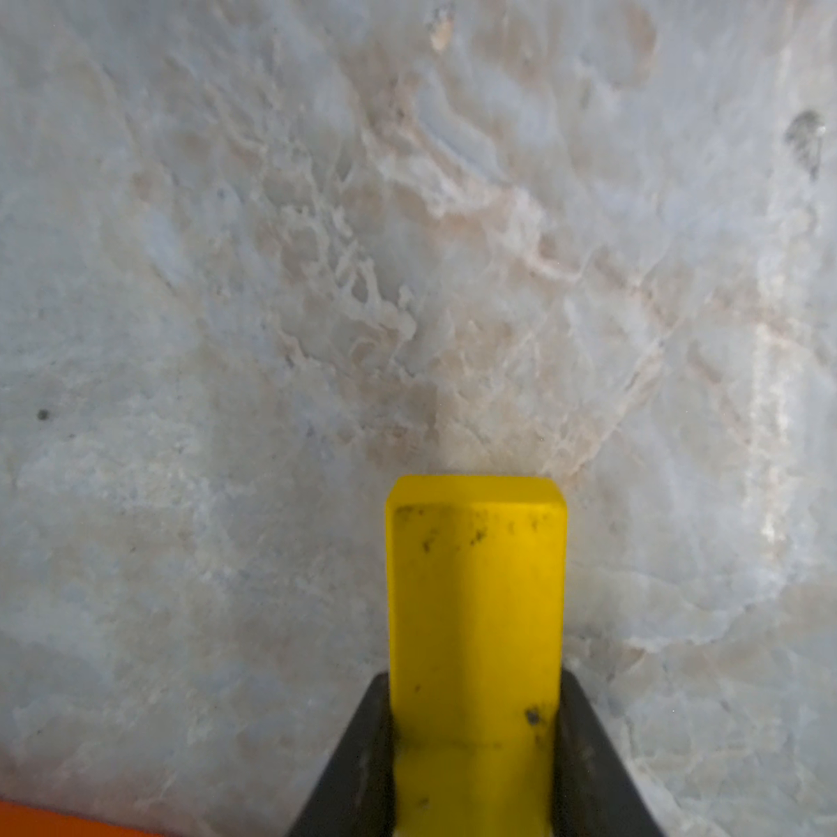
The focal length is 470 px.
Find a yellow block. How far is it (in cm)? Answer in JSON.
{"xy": [478, 533], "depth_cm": 7.5}
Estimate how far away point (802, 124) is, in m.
0.071
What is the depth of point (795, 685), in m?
0.087
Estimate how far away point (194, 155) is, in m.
0.089
